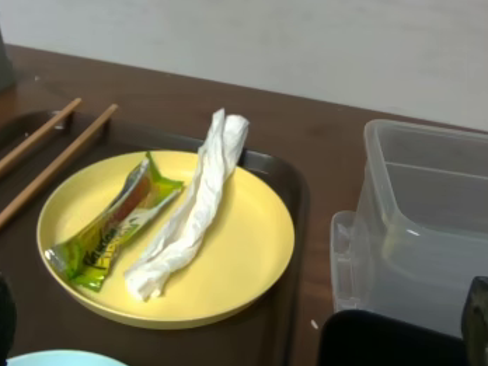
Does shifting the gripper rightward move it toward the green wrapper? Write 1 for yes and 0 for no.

0

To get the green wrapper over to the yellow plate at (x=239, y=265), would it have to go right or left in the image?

right

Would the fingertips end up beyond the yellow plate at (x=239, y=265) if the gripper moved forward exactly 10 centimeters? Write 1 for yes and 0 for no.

0

